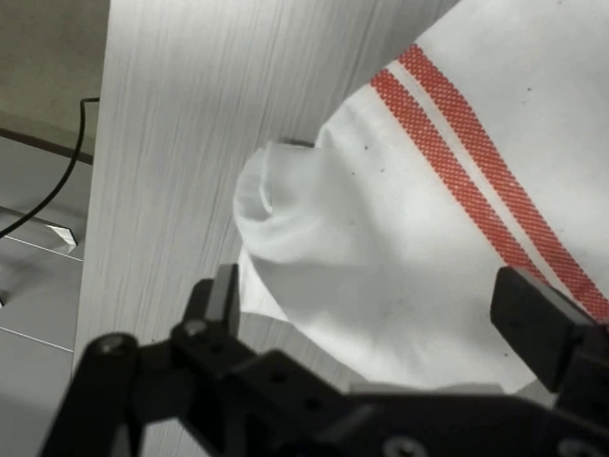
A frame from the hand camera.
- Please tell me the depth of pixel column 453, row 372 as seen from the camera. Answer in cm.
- Somewhere near 20.1 centimetres.
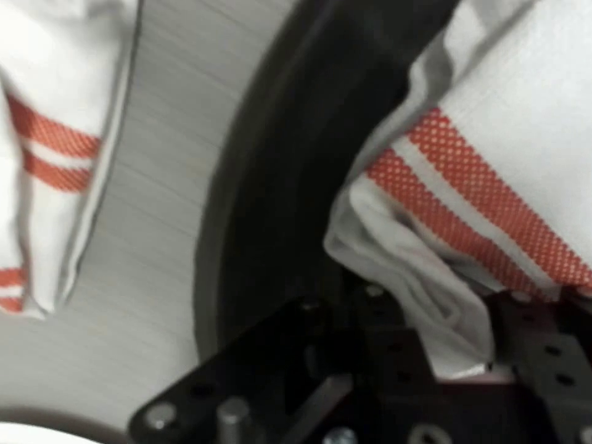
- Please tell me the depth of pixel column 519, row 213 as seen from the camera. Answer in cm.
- Somewhere near 13.1 centimetres.
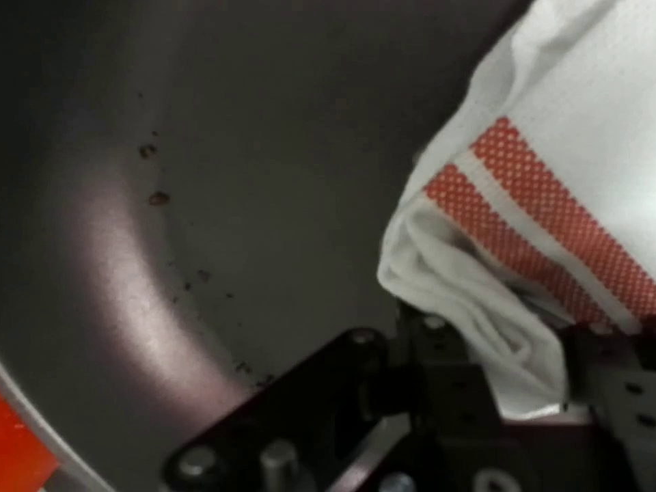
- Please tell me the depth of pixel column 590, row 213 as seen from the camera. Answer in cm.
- Somewhere near 12.2 centimetres.
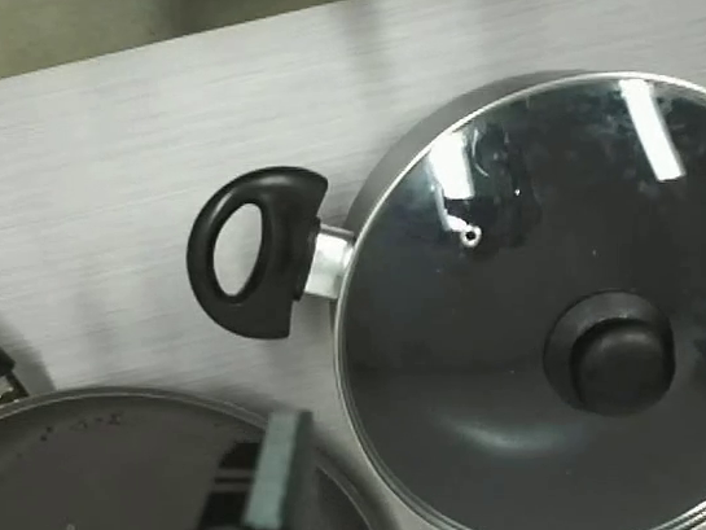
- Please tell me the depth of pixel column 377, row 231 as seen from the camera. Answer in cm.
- Somewhere near 44.0 centimetres.
